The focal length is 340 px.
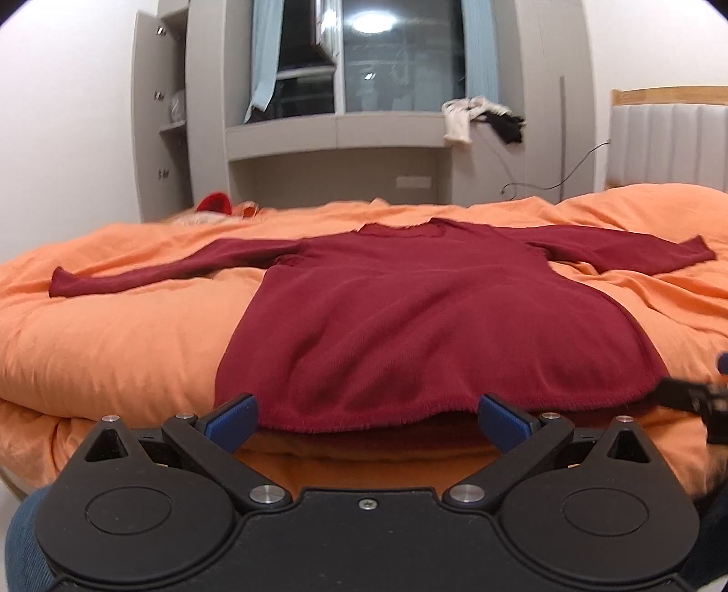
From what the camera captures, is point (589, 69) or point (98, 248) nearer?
point (98, 248)

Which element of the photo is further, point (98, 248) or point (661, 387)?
point (98, 248)

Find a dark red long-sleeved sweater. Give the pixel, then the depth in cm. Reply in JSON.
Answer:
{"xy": [423, 318], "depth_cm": 26.7}

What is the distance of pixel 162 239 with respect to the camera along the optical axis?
619 mm

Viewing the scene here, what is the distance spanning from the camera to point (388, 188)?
2381 mm

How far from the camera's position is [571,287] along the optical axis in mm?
343

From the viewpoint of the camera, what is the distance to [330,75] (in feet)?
7.10

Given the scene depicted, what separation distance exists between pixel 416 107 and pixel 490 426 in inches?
112.59

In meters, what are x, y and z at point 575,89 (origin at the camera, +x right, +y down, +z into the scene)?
(1.284, -1.454, 1.528)

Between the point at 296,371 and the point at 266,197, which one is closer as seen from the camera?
the point at 296,371

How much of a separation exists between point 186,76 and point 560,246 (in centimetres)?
231.4

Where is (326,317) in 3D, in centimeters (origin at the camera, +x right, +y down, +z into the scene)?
(-3.7, 0.0, 26.0)

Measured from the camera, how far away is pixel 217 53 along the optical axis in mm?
1472

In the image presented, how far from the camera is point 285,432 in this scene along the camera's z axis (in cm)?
22.3

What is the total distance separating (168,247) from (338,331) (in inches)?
21.19

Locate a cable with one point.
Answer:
(539, 188)

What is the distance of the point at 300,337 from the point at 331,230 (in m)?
0.47

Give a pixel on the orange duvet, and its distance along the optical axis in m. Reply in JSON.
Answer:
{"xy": [114, 346], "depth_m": 0.233}

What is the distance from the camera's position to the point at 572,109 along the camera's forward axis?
1.59 metres

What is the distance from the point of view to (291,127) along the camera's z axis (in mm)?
1726
